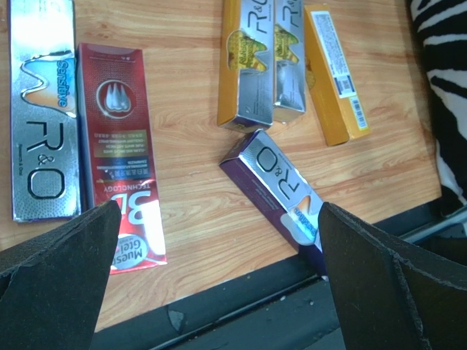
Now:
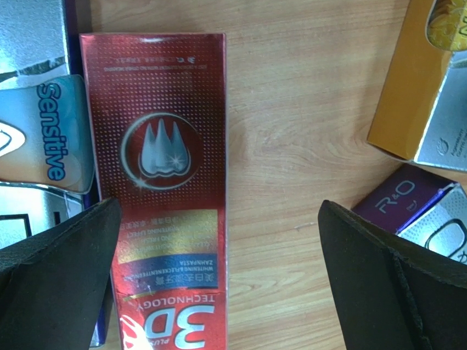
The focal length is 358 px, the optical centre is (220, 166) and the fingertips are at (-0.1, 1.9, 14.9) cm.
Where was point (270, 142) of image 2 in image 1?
[167, 122]
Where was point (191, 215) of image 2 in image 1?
[132, 133]
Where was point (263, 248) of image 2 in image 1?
[172, 187]
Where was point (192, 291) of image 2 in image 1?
[136, 181]
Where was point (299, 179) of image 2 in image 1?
[186, 143]
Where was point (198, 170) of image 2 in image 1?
[134, 110]
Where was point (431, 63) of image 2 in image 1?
[232, 76]
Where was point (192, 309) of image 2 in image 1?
[137, 194]
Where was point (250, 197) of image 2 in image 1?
[161, 153]
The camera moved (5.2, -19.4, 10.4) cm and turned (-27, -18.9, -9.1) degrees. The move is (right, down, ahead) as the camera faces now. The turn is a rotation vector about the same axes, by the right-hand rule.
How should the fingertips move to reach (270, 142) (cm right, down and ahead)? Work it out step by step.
Match in image 1: (167, 122)
Lens distortion: small
With the camera's turn undone = (167, 122) rotated by (27, 18.9, 9.1) degrees = (315, -78)
Shift in y = -78 − 142 = -220 px
Pixels from centre = -78 − 166 = -244 px
Depth = (focal length × move down − pixels from centre × move ahead) ÷ shift = (358 × (-19.4) − (-244) × 10.4) ÷ (-220) = (-6945.2 − (-2537.6)) ÷ (-220) = -4407.6 ÷ (-220) = 20.0 cm
Right of the camera = (x − centre x) × depth ÷ focal length = (270 − 220) × 20.0 ÷ 358 = 2.8 cm
Down from the camera = (y − centre y) × depth ÷ focal length = (142 − 166) × 20.0 ÷ 358 = -1.3 cm
Offset = (right, down, depth) − fingertips = (2.8, -1.3, 20.0) − (-0.1, 1.9, 14.9) = (2.9, -3.2, 5.1) cm
Between the fingers? no
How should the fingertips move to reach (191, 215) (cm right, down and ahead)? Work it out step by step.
Match in image 1: (132, 133)
Lens distortion: small
With the camera's turn undone = (132, 133) rotated by (27, 18.9, 9.1) degrees = (271, -64)
Shift in y = -64 − 215 = -279 px
Pixels from centre = -64 − 166 = -230 px
Depth = (focal length × move down − pixels from centre × move ahead) ÷ shift = (358 × (-19.4) − (-230) × 10.4) ÷ (-279) = (-6945.2 − (-2392)) ÷ (-279) = -4553.2 ÷ (-279) = 16.3 cm
Right of the camera = (x − centre x) × depth ÷ focal length = (191 − 220) × 16.3 ÷ 358 = -1.3 cm
Down from the camera = (y − centre y) × depth ÷ focal length = (215 − 166) × 16.3 ÷ 358 = 2.2 cm
Offset = (right, down, depth) − fingertips = (-1.3, 2.2, 16.3) − (-0.1, 1.9, 14.9) = (-1.2, 0.3, 1.4) cm
Between the fingers? maybe
